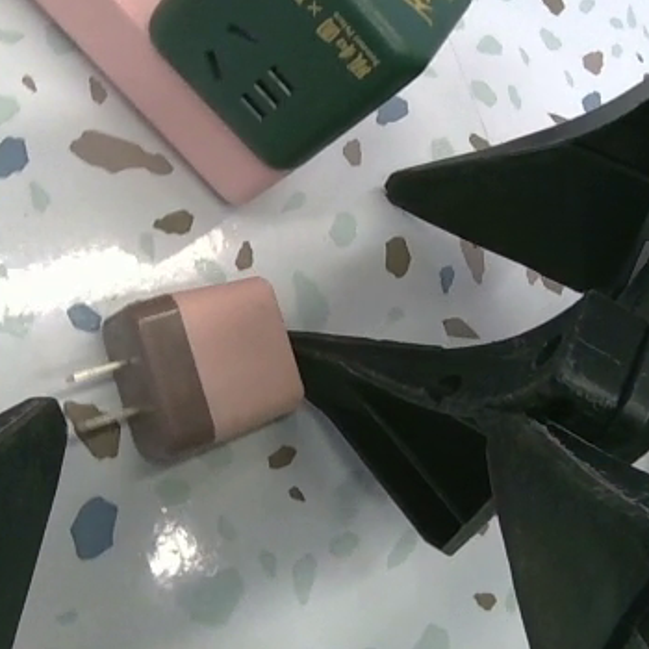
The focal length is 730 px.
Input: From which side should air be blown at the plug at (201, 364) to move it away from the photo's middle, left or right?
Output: right
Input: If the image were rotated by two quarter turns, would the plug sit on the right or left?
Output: right
